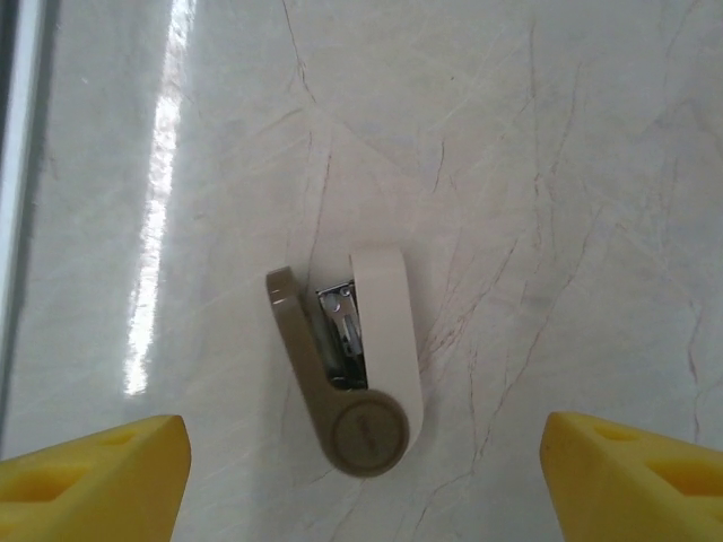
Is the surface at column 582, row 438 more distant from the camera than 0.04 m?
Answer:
Yes
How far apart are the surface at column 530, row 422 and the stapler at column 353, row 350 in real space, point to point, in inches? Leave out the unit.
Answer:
2.9
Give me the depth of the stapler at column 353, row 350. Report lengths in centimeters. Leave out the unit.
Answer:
13.5
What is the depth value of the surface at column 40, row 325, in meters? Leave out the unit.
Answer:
0.147
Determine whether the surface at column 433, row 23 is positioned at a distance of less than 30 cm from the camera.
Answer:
Yes
